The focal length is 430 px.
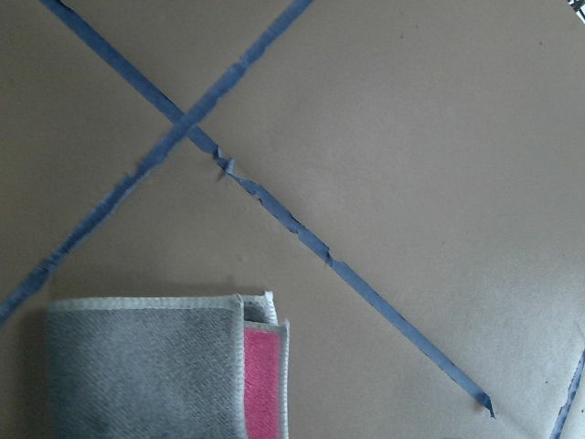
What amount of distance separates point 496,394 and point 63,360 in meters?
0.322

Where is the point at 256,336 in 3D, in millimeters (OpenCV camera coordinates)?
(-23, 73, 271)

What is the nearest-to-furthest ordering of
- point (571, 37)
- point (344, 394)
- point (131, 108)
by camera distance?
1. point (131, 108)
2. point (344, 394)
3. point (571, 37)

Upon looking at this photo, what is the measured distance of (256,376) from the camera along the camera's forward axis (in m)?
0.268

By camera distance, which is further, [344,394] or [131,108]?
[344,394]

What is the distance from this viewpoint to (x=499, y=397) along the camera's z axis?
13.78 inches

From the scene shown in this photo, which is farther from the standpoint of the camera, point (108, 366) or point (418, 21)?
point (418, 21)

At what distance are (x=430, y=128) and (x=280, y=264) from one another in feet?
0.577

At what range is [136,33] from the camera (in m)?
0.264

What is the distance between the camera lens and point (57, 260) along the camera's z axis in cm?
23.1

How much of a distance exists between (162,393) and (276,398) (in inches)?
2.82

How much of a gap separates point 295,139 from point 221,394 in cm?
17.5

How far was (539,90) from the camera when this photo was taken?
16.43 inches

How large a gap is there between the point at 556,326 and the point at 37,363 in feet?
1.342

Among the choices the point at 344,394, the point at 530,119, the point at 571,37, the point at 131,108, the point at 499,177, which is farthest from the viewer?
the point at 571,37

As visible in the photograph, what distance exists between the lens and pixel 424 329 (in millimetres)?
327

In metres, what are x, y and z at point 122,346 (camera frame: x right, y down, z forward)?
(-0.094, 0.068, 0.234)

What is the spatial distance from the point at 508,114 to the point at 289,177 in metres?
0.235

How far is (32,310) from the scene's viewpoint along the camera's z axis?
223 millimetres

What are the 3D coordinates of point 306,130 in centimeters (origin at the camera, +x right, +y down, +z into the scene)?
(1.0, -6.6, 30.6)

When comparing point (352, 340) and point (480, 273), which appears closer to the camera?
point (352, 340)

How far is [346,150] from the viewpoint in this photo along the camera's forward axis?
31.8 centimetres

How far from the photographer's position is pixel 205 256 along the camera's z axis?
10.46 inches
